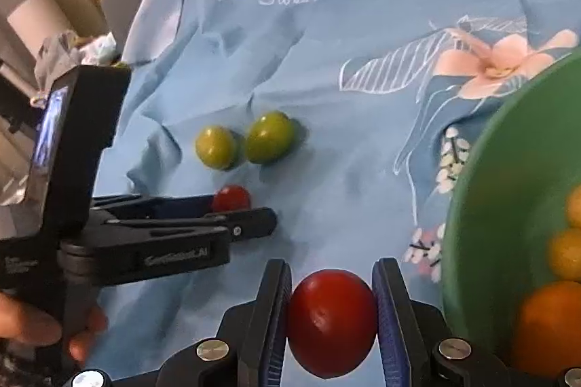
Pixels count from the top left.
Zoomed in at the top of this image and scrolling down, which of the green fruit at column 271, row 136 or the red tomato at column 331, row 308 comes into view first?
the green fruit

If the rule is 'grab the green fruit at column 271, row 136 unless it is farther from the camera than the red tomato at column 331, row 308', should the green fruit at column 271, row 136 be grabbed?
no

